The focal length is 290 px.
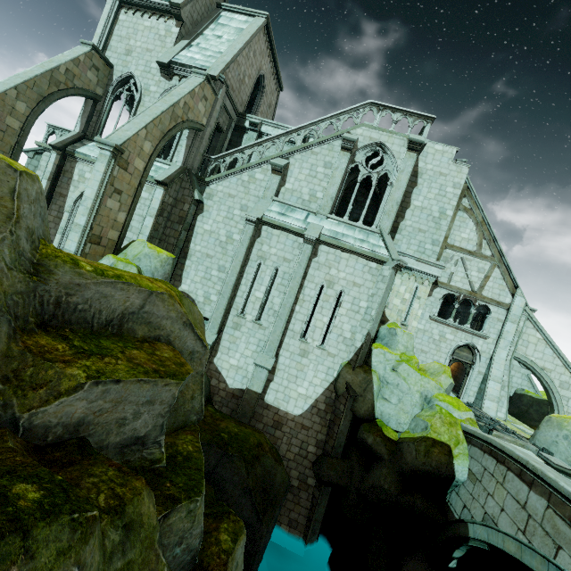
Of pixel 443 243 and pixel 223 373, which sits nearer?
pixel 223 373

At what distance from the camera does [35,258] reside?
514 cm

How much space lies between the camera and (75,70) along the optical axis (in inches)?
598

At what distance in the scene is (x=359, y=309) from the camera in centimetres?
1392

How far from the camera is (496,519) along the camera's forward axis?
7941 millimetres

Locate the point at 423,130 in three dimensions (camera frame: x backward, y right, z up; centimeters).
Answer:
(-1577, 761, 855)

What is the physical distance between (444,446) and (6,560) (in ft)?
38.4

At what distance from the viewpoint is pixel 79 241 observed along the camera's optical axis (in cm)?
1111

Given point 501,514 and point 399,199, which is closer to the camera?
point 501,514

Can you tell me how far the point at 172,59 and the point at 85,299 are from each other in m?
16.8

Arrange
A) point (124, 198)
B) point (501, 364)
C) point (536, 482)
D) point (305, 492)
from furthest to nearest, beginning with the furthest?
point (501, 364)
point (305, 492)
point (124, 198)
point (536, 482)

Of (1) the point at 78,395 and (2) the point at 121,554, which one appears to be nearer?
(2) the point at 121,554

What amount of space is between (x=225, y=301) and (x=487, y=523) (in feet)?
40.4

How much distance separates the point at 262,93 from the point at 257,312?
1746 centimetres

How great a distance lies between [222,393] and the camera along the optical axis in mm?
14305

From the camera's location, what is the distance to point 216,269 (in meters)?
16.1

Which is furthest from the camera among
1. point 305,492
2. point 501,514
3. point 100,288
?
point 305,492

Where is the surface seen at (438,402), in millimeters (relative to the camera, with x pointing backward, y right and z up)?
(-11617, 6226, -4774)

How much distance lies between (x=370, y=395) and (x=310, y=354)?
327 centimetres

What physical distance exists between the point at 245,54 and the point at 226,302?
51.0 feet

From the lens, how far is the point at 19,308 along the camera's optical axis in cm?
457

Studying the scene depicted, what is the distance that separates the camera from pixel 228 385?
14320mm

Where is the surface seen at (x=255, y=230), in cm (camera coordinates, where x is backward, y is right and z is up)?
(-1462, -153, 281)
